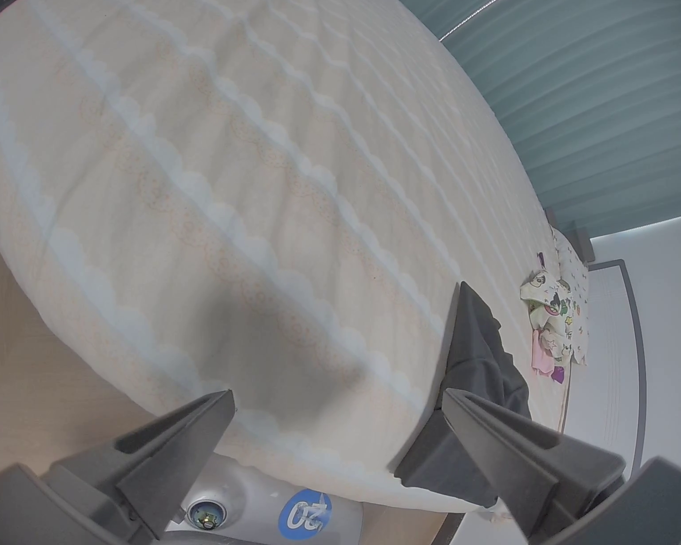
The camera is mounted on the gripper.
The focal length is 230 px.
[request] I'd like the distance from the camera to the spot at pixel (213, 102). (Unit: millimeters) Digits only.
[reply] 127
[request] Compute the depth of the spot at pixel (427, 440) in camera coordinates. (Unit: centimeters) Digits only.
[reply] 16.3
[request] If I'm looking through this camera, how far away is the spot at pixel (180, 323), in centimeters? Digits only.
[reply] 9.8
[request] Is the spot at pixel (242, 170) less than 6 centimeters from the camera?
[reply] no
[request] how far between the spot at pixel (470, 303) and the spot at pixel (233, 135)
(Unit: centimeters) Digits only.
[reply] 26.6
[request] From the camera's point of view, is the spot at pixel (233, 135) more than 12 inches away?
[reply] no
